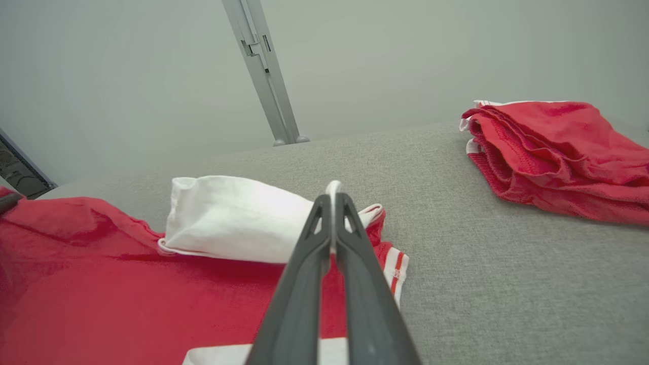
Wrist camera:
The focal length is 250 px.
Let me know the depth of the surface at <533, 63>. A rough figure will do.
About 21 inches.
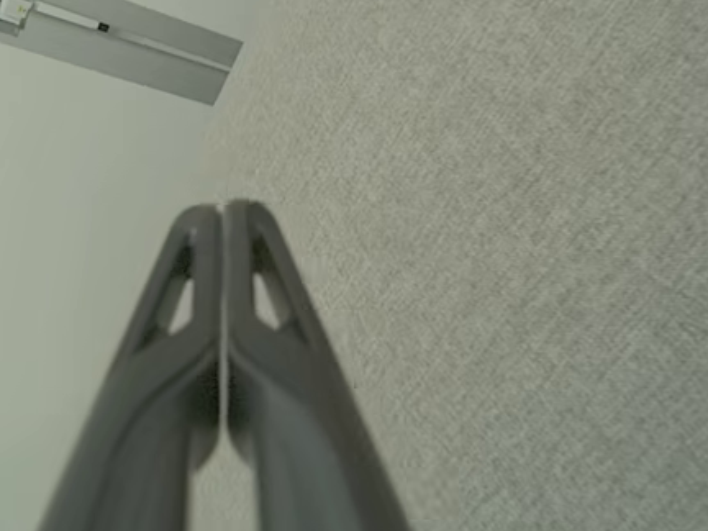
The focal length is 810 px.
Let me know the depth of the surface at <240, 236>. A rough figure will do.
About 4 inches.
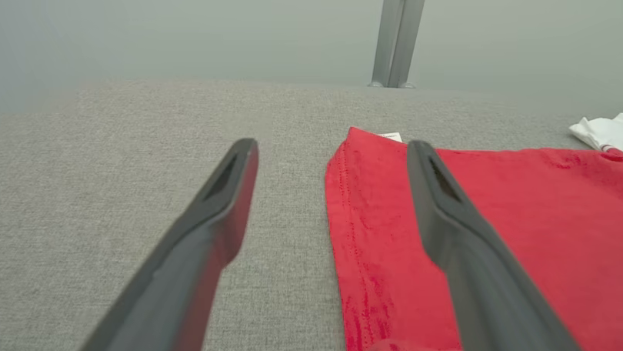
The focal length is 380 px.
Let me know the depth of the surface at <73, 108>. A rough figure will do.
About 15 inches.
